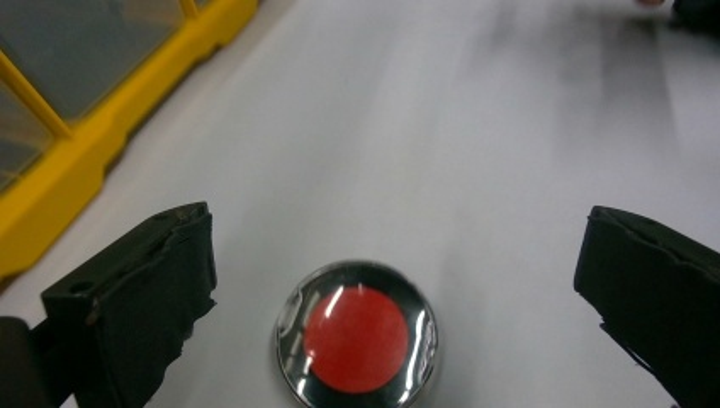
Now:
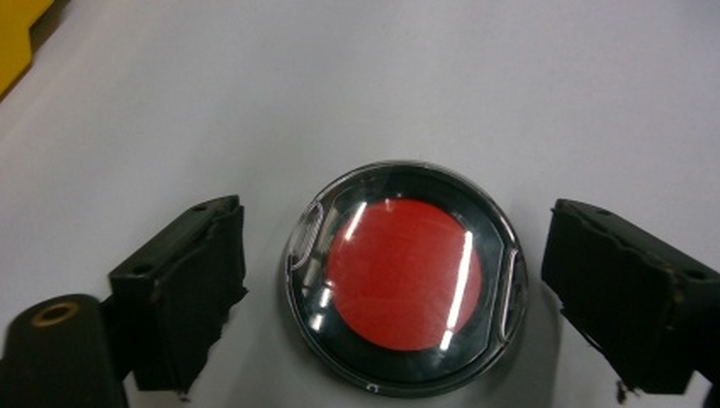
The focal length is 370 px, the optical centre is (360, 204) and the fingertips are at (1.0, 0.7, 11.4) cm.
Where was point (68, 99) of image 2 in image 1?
[126, 215]
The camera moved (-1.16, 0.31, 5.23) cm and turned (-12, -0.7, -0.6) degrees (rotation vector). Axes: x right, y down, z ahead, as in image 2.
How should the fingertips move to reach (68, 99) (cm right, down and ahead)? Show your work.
Match in image 1: (126, 215)
Lens distortion: small
Without the rotation = (126, 215) rotated by (12, 0.7, 0.6) degrees = (129, 135)
Parallax in x = 129 - 68 = 61 px
Pixels from centre = 129 - 360 = -231 px
Depth = (focal length · move right - pixels from centre · move ahead) / parallax = (370 · (-1.16) - (-231) · 5.23) / 61 = (-429.2 - (-1208.13)) / 61 = 778.93 / 61 = 12.8 cm
Right of the camera = (x - centre x) · depth / focal length = (68 - 360) · 12.8 / 370 = -10.1 cm
Down from the camera = (y - centre y) · depth / focal length = (99 - 204) · 12.8 / 370 = -3.6 cm
Offset = (right, down, depth) - fingertips = (-10.1, -3.6, 12.8) - (1.0, 0.7, 11.4) = (-11.1, -4.3, 1.4) cm
Would the fingertips close on that exact spot? no
